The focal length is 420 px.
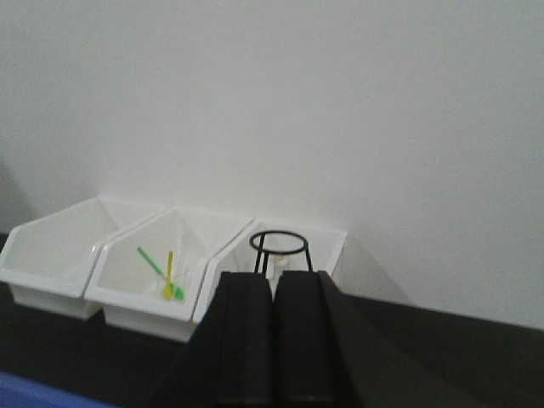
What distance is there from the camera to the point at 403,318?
2.087 ft

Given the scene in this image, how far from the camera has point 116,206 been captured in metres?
0.779

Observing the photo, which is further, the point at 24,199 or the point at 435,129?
the point at 24,199

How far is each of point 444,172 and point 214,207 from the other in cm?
37.4

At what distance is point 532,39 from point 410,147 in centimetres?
19.7

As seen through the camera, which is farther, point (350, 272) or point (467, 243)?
point (350, 272)

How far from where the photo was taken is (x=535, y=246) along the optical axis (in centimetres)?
59.2

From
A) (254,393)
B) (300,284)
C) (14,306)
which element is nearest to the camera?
(254,393)

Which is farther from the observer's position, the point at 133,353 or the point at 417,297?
the point at 417,297

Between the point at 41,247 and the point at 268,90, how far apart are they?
431 millimetres

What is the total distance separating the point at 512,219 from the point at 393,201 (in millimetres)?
161

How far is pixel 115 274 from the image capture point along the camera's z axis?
0.592 meters

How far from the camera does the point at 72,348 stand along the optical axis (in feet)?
1.769

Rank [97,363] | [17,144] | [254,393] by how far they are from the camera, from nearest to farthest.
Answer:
[254,393], [97,363], [17,144]

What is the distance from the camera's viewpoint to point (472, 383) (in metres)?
0.507

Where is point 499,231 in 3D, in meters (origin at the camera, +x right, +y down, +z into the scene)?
(0.325, 0.059, 0.601)

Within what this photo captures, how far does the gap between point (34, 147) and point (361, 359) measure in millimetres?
881

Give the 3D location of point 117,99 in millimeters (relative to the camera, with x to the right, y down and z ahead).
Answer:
(-265, -157, 732)

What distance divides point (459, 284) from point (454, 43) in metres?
0.348

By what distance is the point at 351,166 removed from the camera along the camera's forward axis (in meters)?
0.641

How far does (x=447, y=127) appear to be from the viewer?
1.928ft

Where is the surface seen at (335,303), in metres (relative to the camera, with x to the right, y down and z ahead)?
(0.015, 0.026, 0.098)

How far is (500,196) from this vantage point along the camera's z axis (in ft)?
1.935
